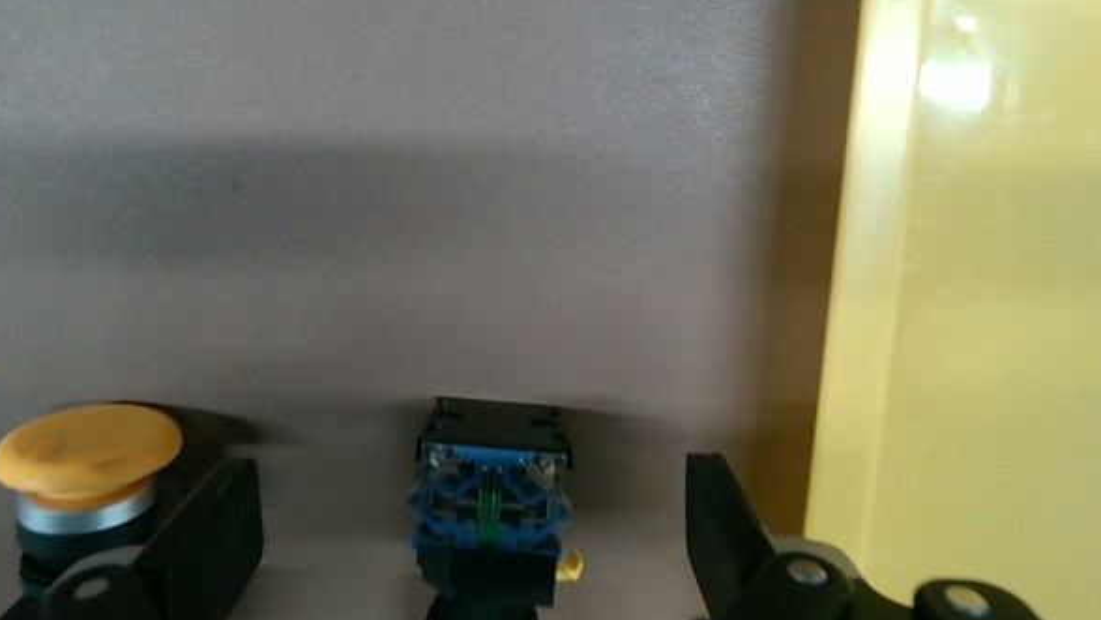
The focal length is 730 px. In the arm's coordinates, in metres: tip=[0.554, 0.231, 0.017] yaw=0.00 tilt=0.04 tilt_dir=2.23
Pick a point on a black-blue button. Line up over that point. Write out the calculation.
Black-blue button: at (489, 495)
Spot straight below the gripper: (473, 470)
Offset right in the image ≈ 0.003 m
Offset up in the image ≈ -0.004 m
Image right, in the arm's axes = (cos(yaw), sin(yaw)) = (cos(0.00), sin(0.00)) = (1.000, 0.000)
Image up, in the arm's axes = (-sin(yaw), cos(yaw)) = (0.000, 1.000)
Move = offset right × image right + offset up × image up = 0.003 × (1.000, 0.000) + (-0.004) × (0.000, 1.000) = (0.003, -0.004) m
Goal = tip + move = (0.554, 0.231) + (0.003, -0.004) = (0.557, 0.227) m
Distance to move = √(0.003² + (-0.004)²) = 0.005 m
Lined up before moving (within 0.02 m)? 0.005 < 0.02, so yes
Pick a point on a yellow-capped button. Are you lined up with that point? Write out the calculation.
Yellow-capped button: at (83, 454)
Spot straight below the gripper: (473, 470)
Offset right in the image ≈ -0.088 m
Offset up in the image ≈ 0.006 m
Image right, in the arm's axes = (cos(yaw), sin(yaw)) = (cos(0.00), sin(0.00)) = (1.000, 0.000)
Image up, in the arm's axes = (-sin(yaw), cos(yaw)) = (0.000, 1.000)
Move = offset right × image right + offset up × image up = -0.088 × (1.000, 0.000) + 0.006 × (0.000, 1.000) = (-0.088, 0.006) m
Goal = tip + move = (0.554, 0.231) + (-0.088, 0.006) = (0.466, 0.237) m
Distance to move = √((-0.088)² + 0.006²) = 0.088 m
Lined up (within 0.02 m)? 0.088 ≥ 0.02, so no
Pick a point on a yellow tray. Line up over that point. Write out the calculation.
Yellow tray: at (965, 317)
Spot straight below the gripper: (473, 470)
Offset right in the image ≈ 0.123 m
Offset up in the image ≈ 0.029 m
Image right, in the arm's axes = (cos(yaw), sin(yaw)) = (cos(0.00), sin(0.00)) = (1.000, 0.000)
Image up, in the arm's axes = (-sin(yaw), cos(yaw)) = (0.000, 1.000)
Move = offset right × image right + offset up × image up = 0.123 × (1.000, 0.000) + 0.029 × (0.000, 1.000) = (0.123, 0.029) m
Goal = tip + move = (0.554, 0.231) + (0.123, 0.029) = (0.677, 0.260) m
Distance to move = √(0.123² + 0.029²) = 0.126 m
Lined up before moving (within 0.02 m)? 0.126 ≥ 0.02, so no
